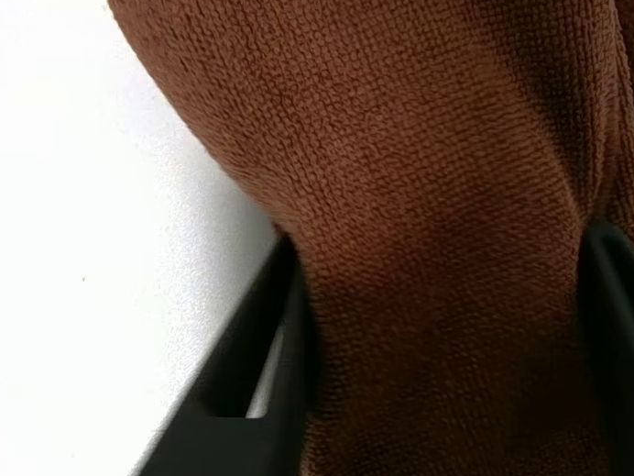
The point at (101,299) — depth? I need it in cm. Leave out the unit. 14.7
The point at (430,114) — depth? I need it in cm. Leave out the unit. 11.1
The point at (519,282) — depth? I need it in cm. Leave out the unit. 11.3
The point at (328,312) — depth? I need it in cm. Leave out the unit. 11.4
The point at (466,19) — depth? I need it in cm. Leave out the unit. 11.3
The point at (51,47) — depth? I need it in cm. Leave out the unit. 14.5
